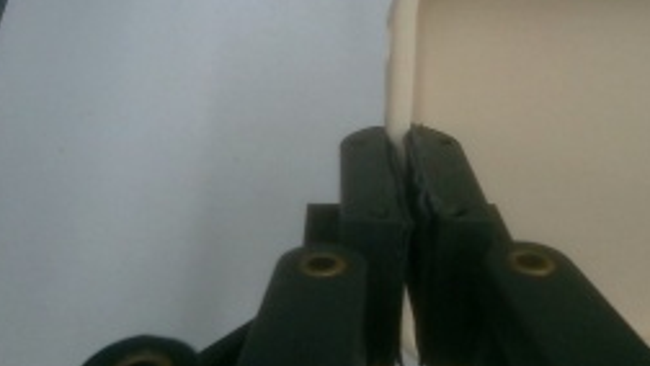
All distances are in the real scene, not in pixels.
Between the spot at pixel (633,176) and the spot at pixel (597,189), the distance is 0.6 cm.
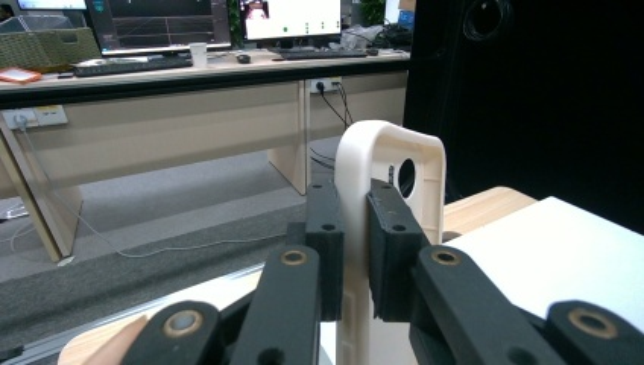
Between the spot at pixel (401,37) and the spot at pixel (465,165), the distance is 90.0 cm.
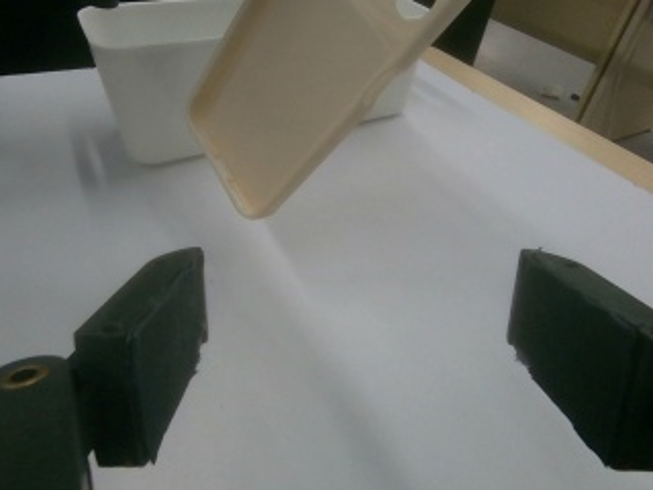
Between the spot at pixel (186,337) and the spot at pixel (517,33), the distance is 289.2 cm.
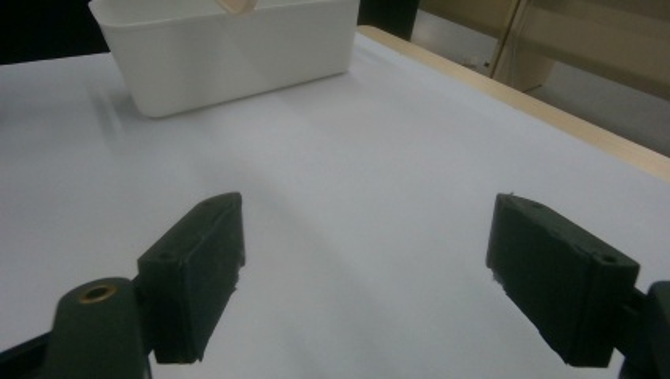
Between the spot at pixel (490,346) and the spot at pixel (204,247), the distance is 18.7 cm.
